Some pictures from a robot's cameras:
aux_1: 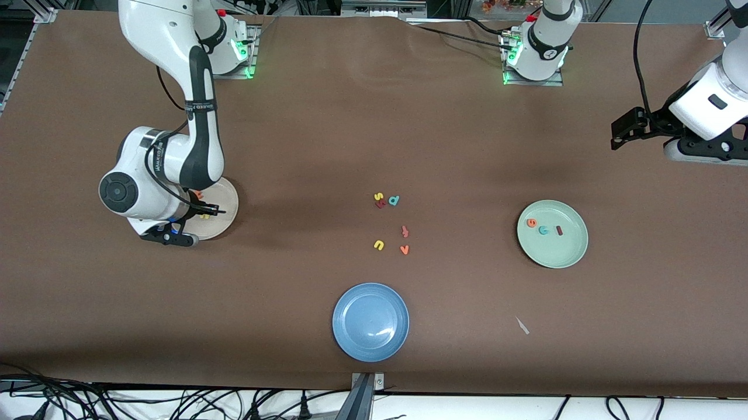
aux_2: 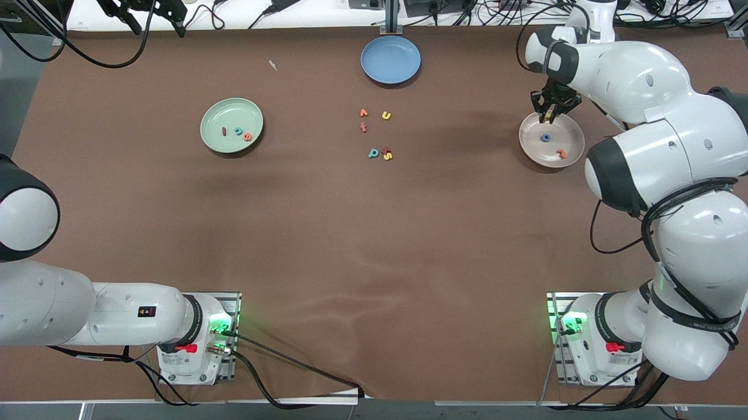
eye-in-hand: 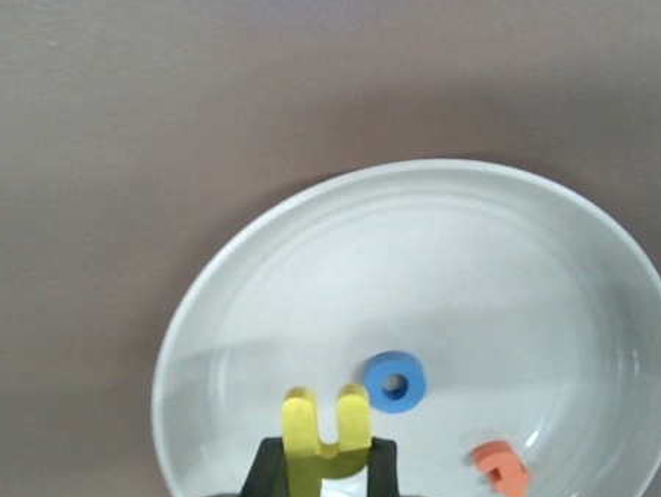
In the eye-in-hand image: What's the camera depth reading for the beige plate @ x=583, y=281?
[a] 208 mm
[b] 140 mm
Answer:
[a] 208 mm
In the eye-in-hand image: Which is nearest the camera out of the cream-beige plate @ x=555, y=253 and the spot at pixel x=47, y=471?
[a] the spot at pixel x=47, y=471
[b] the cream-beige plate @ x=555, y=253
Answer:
[b] the cream-beige plate @ x=555, y=253
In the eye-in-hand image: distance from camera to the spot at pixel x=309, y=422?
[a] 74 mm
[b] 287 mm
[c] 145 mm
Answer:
[c] 145 mm
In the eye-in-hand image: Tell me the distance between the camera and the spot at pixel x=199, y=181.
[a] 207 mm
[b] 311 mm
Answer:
[a] 207 mm
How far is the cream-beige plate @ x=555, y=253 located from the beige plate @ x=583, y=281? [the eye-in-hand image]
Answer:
16 mm.
